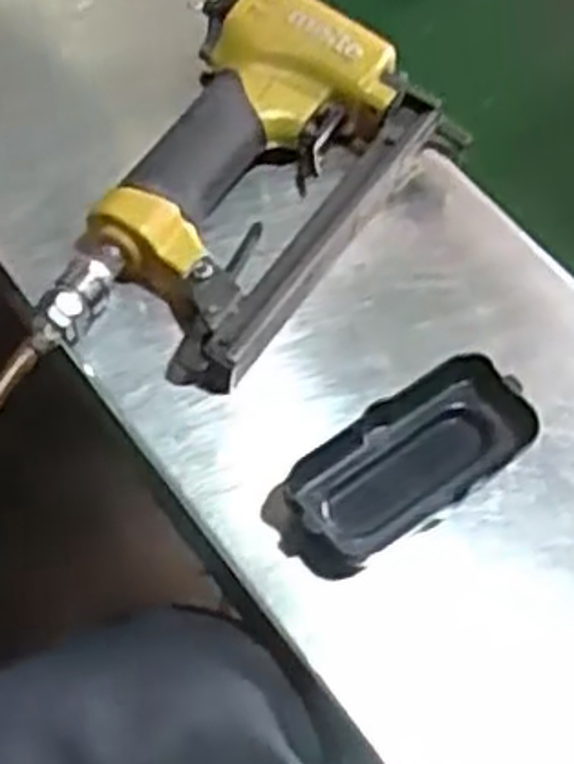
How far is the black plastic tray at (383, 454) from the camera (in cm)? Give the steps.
Opposite edges: (283, 552), (518, 385)
Real span ~ 12.4 cm
Span in the image = sqrt((518 - 283)**2 + (552 - 385)**2) = 288 px
Focal length ~ 1120 px
Depth = focal length * real span / span in the image = 1120 * 12.4 / 288 = 48.2 cm
